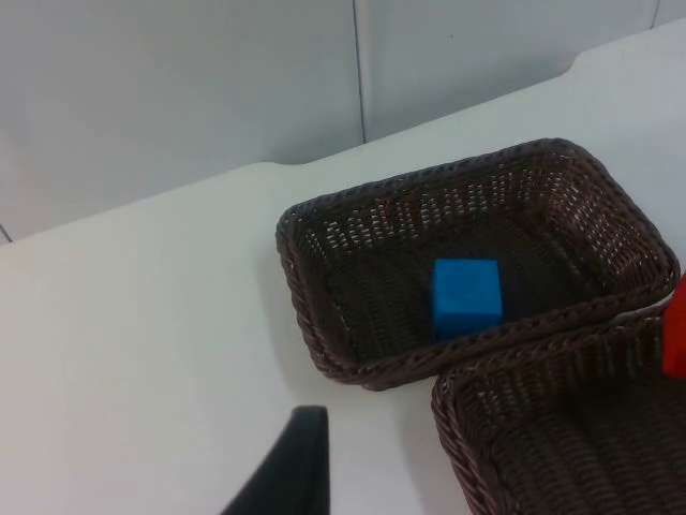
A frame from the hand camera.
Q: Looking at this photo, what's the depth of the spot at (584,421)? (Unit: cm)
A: 48.9 cm
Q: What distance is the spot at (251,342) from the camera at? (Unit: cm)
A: 57.4 cm
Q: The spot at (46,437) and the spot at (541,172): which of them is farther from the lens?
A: the spot at (541,172)
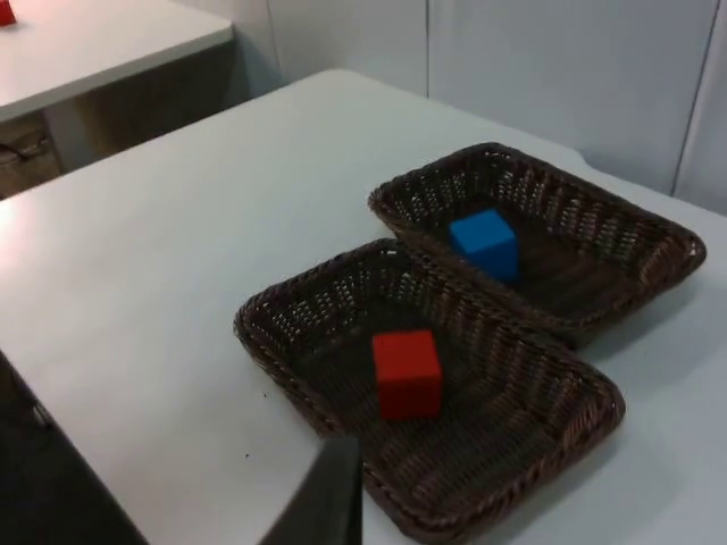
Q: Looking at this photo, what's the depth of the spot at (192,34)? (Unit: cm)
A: 131.2 cm
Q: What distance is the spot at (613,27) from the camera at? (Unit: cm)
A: 79.8 cm
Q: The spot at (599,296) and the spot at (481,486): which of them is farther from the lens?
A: the spot at (599,296)
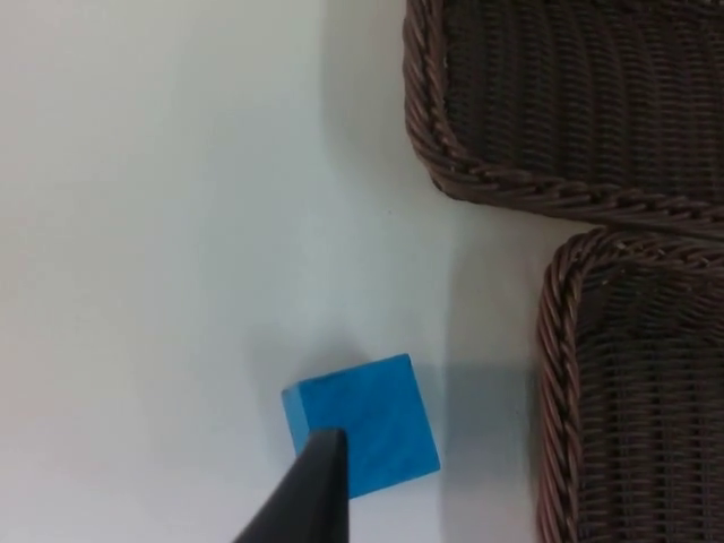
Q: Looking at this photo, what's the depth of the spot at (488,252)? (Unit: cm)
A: 36.8 cm
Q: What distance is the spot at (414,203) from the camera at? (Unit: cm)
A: 36.3 cm
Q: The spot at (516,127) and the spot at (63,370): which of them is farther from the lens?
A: the spot at (516,127)
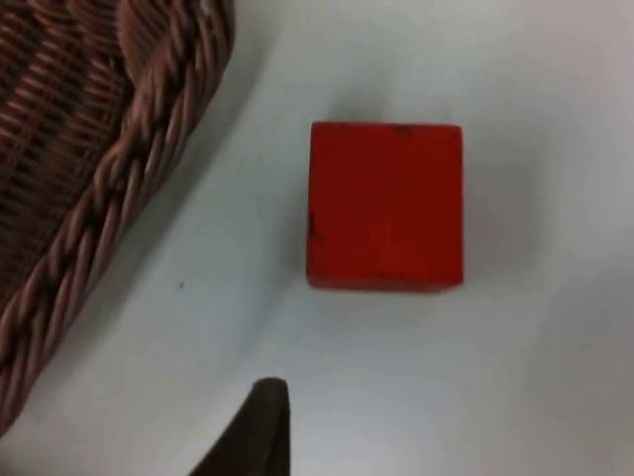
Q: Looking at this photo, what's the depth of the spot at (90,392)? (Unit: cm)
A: 23.1 cm
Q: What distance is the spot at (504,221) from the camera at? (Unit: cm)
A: 23.6 cm
